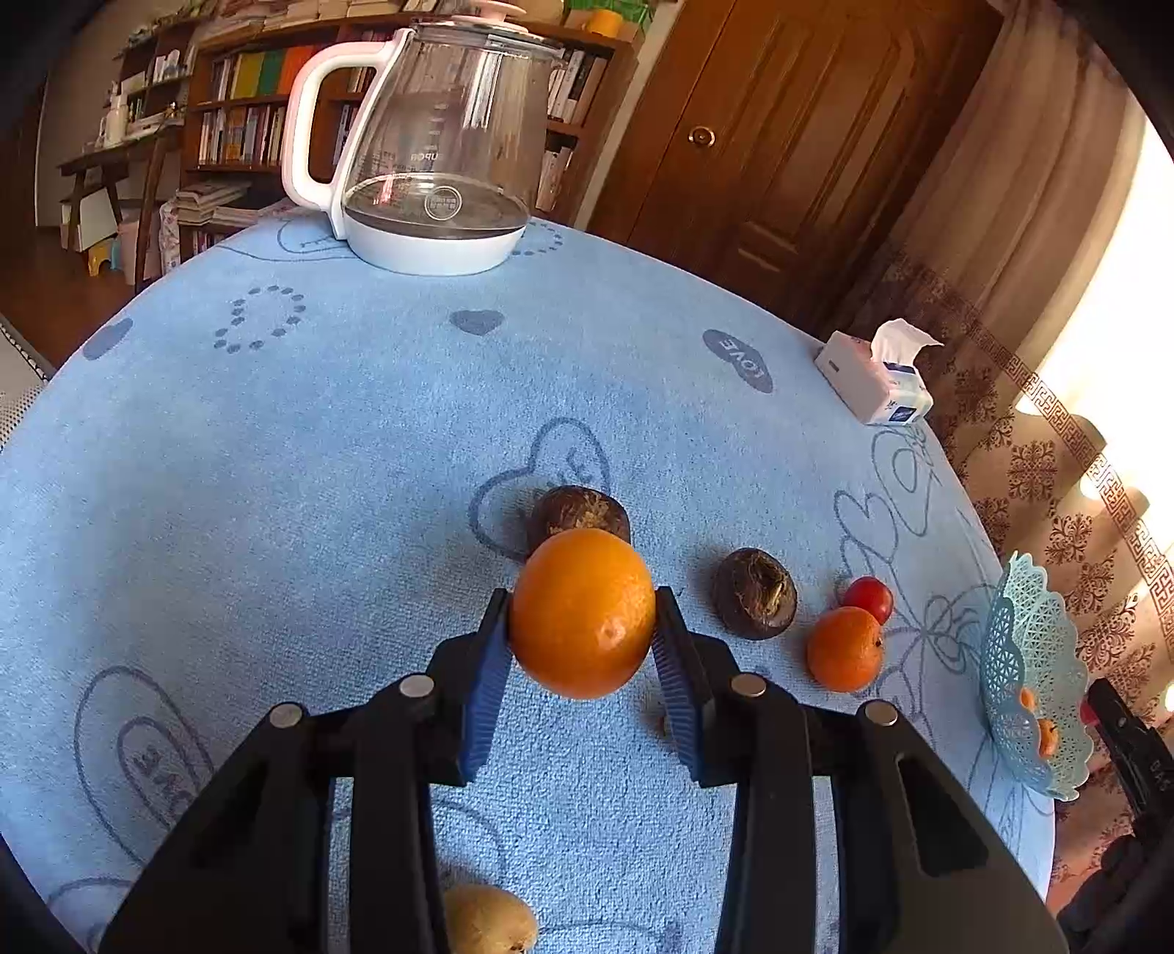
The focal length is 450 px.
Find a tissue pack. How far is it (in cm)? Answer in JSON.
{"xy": [882, 392], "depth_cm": 34.4}
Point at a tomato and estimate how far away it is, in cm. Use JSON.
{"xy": [870, 594], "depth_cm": 19.3}
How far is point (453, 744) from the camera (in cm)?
6.5
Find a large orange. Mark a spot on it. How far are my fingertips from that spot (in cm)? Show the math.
Where the fingertips would meet: pixel (581, 602), depth ≈ 13.1 cm
Large orange: pixel (585, 601), depth ≈ 9.9 cm
Ahead = object depth - fingertip depth = 9.9 - 13.1 = -3.2 cm
Right of the fingertips ≈ 0.1 cm
Down from the fingertips ≈ -0.8 cm
Distance = √(ahead² + right² + down²) = √((-3.2)² + 0.1² + (-0.8)²) = 3.3 cm
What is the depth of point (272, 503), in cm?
14.0
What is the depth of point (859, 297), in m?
0.960
